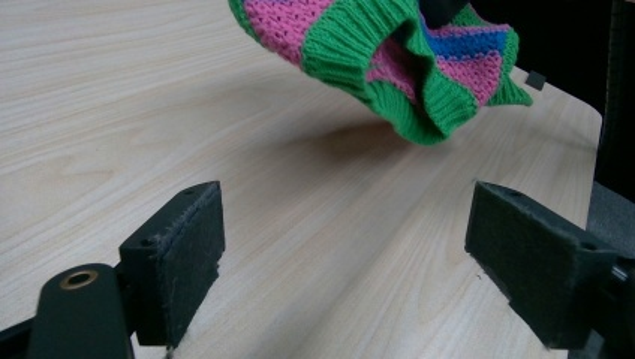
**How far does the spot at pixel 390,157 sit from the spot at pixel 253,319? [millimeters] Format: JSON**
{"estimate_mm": 146}

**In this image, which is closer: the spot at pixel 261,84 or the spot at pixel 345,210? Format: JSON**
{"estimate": "spot at pixel 345,210"}

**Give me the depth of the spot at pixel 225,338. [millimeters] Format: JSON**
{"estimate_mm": 133}

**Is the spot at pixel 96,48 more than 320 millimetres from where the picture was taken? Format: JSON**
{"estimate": false}

